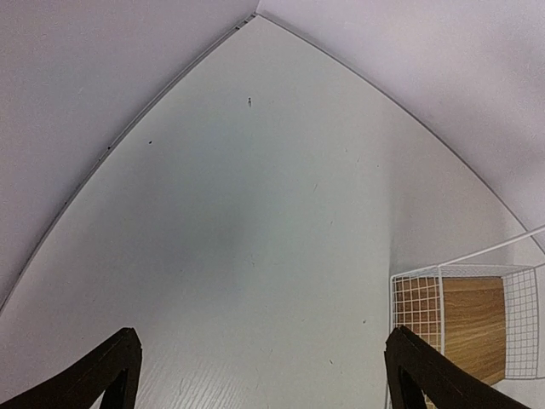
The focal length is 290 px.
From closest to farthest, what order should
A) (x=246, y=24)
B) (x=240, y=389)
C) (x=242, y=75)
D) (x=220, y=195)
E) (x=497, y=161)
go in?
(x=240, y=389)
(x=220, y=195)
(x=242, y=75)
(x=246, y=24)
(x=497, y=161)

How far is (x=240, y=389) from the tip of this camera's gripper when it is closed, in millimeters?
197

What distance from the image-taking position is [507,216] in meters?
0.488

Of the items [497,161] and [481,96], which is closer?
[481,96]

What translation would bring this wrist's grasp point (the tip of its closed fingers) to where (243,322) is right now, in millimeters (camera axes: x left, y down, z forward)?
(21, 66, 172)

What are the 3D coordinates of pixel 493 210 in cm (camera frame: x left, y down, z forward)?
(-47.4, 2.2, 47.1)

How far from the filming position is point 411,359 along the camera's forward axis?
74mm

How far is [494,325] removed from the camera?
0.354 metres

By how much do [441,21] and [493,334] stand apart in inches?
20.38

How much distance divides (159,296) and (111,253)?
63 mm

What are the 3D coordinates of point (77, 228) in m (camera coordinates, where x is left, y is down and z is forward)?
(0.186, 0.028, 0.246)

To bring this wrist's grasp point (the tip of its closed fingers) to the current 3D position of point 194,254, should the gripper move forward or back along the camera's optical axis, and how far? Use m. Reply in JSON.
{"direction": "forward", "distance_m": 0.182}

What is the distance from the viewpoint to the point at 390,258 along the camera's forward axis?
0.345 meters

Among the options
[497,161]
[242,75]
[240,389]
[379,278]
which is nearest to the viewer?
[240,389]

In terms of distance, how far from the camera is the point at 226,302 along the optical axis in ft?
0.880

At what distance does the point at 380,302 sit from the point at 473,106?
0.389m

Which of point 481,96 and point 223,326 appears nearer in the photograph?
point 223,326

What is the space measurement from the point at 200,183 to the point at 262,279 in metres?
0.119

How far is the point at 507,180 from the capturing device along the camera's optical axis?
47.9 cm

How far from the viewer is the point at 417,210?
0.392m

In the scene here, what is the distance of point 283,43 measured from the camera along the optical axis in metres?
0.428

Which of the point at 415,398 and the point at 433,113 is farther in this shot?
the point at 433,113

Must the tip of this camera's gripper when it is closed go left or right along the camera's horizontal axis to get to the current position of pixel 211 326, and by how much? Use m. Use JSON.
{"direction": "left", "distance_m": 0.050}

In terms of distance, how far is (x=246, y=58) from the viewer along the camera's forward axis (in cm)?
39.1

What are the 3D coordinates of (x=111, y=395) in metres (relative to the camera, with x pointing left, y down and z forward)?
(0.052, 0.067, 0.074)

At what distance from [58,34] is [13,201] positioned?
0.136 metres

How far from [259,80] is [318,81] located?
9.9cm
